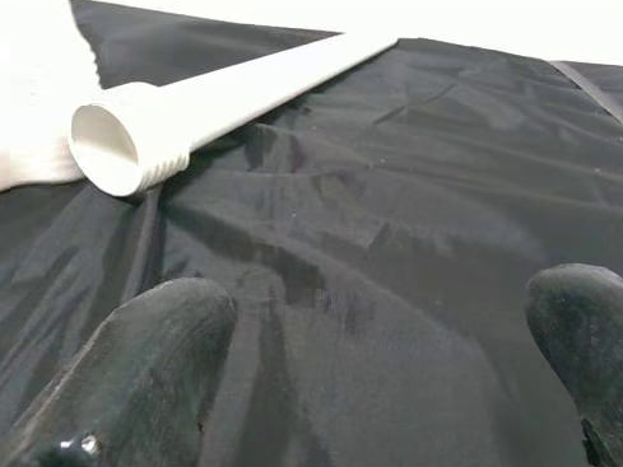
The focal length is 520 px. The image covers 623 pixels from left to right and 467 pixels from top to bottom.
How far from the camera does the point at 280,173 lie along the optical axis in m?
0.30

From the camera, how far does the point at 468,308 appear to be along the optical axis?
0.21m

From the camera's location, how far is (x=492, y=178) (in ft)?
0.99

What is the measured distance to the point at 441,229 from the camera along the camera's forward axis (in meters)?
0.26

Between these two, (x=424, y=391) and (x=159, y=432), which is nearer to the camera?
(x=159, y=432)

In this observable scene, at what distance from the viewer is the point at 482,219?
0.27 m

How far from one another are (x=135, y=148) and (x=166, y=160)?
17 millimetres

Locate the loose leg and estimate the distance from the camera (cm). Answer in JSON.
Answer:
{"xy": [223, 96], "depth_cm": 31.6}

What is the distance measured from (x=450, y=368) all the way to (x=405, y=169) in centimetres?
15.1

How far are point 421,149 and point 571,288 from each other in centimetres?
25.8

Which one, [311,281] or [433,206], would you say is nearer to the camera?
[311,281]

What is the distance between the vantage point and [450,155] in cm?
32.7

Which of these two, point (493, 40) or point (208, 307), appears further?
point (493, 40)

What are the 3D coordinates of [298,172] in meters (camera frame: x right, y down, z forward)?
(-0.007, -0.036, 0.302)

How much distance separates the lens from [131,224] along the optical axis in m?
0.26

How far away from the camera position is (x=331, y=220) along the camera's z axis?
0.859 ft

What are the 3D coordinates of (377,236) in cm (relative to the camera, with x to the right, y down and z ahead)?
(3.3, 0.1, 25.3)

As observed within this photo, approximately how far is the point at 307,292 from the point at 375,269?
3.4cm
